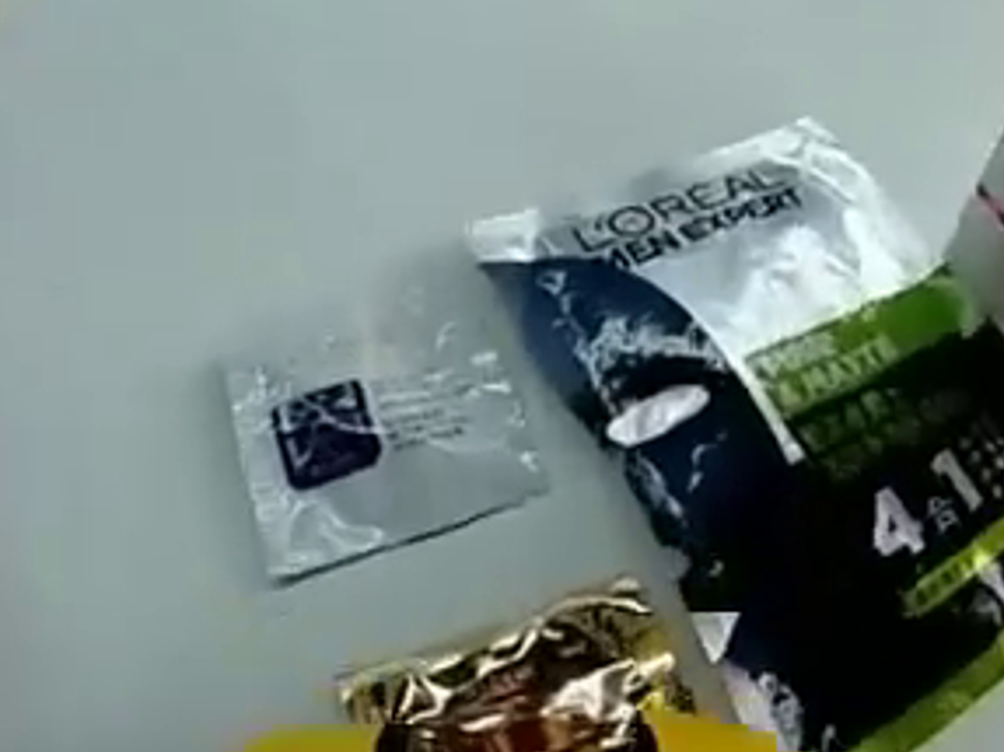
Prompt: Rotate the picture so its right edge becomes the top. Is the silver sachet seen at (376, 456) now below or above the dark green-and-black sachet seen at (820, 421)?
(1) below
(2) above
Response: (1)

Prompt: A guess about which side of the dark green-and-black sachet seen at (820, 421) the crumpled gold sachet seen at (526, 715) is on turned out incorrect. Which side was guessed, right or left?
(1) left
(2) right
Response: (2)

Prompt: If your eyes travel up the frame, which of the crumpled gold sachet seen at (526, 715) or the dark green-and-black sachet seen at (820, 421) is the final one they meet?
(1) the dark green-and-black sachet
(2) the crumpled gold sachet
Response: (1)

